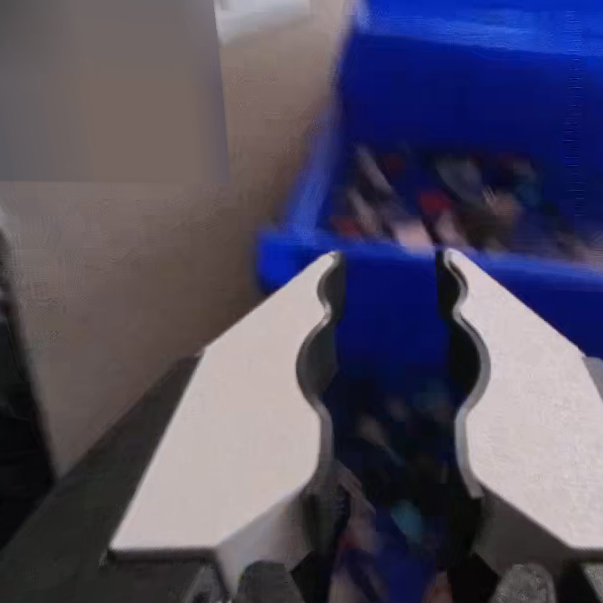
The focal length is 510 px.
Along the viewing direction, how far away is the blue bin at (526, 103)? Roughly 0.370 metres
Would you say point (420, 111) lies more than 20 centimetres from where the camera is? Yes
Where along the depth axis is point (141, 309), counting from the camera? Roughly 0.386 metres
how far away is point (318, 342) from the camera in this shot Roughly 0.104 metres
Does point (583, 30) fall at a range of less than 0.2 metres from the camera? No
